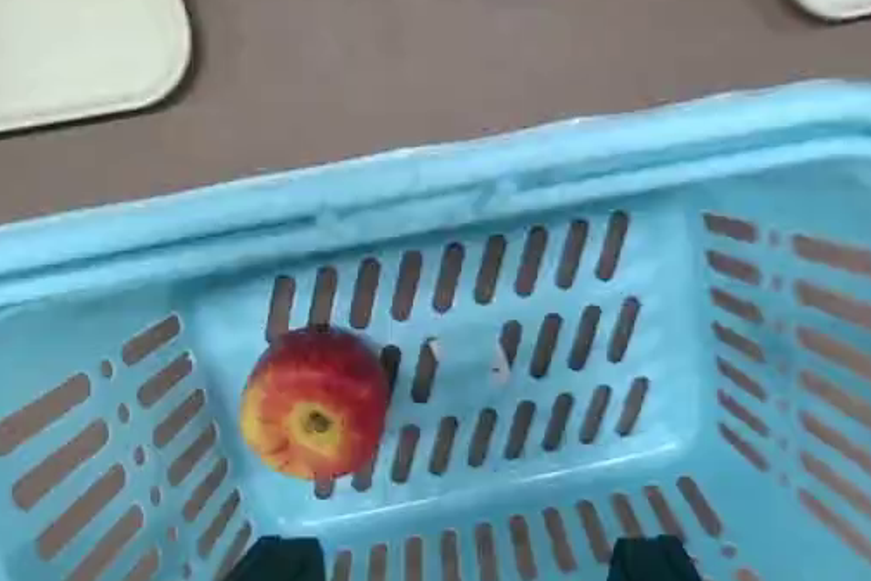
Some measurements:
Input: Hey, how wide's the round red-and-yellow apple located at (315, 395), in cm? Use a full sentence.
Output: Side to side, the width of the round red-and-yellow apple located at (315, 395) is about 6.1 centimeters.
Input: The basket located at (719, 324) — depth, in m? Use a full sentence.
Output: Seen from the camera, the basket located at (719, 324) lies at a depth of 0.341 meters.
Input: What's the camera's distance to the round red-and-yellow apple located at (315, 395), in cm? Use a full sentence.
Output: Seen from the camera, the round red-and-yellow apple located at (315, 395) lies at a depth of 29.4 centimeters.
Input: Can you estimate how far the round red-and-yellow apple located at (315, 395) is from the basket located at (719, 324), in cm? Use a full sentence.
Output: Measured in 3D, the distance from the basket located at (719, 324) to the round red-and-yellow apple located at (315, 395) is 20.1 centimeters.
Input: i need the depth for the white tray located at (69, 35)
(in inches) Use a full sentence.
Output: The white tray located at (69, 35) is at a depth of 11.4 inches.
